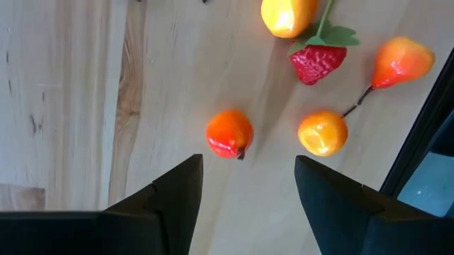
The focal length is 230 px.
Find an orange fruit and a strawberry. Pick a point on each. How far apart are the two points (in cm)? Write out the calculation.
Orange fruit: pixel (230, 133), depth ~ 14.3 cm
Strawberry: pixel (317, 60), depth ~ 13.4 cm
Difference in the image plane ~ 6.7 cm
Depth difference = 14.3 - 13.4 = 0.9 cm
Straight-line distance = sqrt(difference in the image plane**2 + depth difference**2) = sqrt(6.7**2 + 0.9**2) = 6.8 cm
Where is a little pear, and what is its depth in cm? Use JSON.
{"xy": [401, 60], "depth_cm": 14.2}
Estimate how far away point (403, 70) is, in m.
0.14
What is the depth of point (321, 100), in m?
0.17
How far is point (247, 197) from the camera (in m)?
0.19
